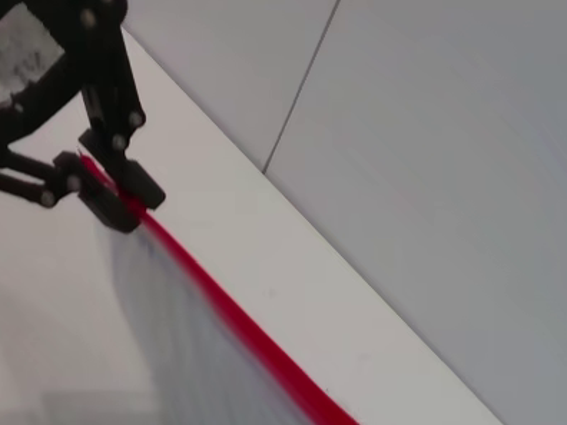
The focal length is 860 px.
sensor-to-spot at (65, 246) distance ... 48.6 centimetres
the spot at (158, 374) camera range ... 42.8 centimetres
camera-to-spot at (218, 262) distance ... 53.2 centimetres
depth at the spot at (166, 412) ... 41.0 centimetres
camera range to the spot at (341, 150) ... 60.5 centimetres
the spot at (226, 12) camera depth ... 67.7 centimetres
Euclidean the spot at (65, 246)–the spot at (341, 150) ... 20.8 centimetres
